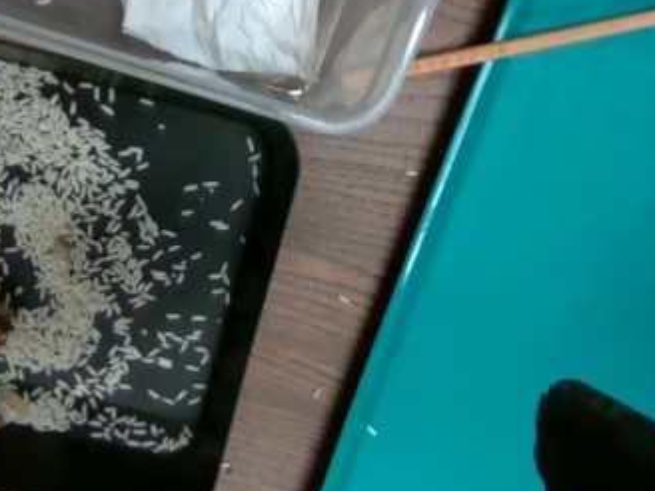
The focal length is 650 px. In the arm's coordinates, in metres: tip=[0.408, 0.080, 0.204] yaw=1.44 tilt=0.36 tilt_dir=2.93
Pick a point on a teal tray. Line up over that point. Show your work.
Teal tray: pixel (640, 254)
Spot straight below the gripper: (216, 206)
Gap right in the image ≈ 0.204 m
Gap up in the image ≈ -0.022 m
Image right, in the arm's axes = (cos(yaw), sin(yaw)) = (cos(1.44), sin(1.44)) = (0.130, 0.991)
Image up, in the arm's axes = (-sin(yaw), cos(yaw)) = (-0.991, 0.130)
Move = gap right × image right + gap up × image up = 0.204 × (0.130, 0.991) + (-0.022) × (-0.991, 0.130) = (0.048, 0.199) m
Goal = tip + move = (0.408, 0.080) + (0.048, 0.199) = (0.456, 0.279) m
Length of the move = √(0.048² + 0.199²) = 0.205 m
Lined up already (within 0.02 m)? 0.205 ≥ 0.02, so no
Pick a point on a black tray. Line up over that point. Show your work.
Black tray: pixel (62, 470)
Spot straight below the gripper: (216, 206)
Gap right in the image ≈ -0.073 m
Gap up in the image ≈ -0.132 m
Image right, in the arm's axes = (cos(yaw), sin(yaw)) = (cos(1.44), sin(1.44)) = (0.130, 0.991)
Image up, in the arm's axes = (-sin(yaw), cos(yaw)) = (-0.991, 0.130)
Move = gap right × image right + gap up × image up = -0.073 × (0.130, 0.991) + (-0.132) × (-0.991, 0.130) = (0.121, -0.090) m
Goal = tip + move = (0.408, 0.080) + (0.121, -0.090) = (0.529, -0.010) m
Length of the move = √(0.121² + (-0.090)²) = 0.151 m
Lined up already (within 0.02 m)? 0.151 ≥ 0.02, so no
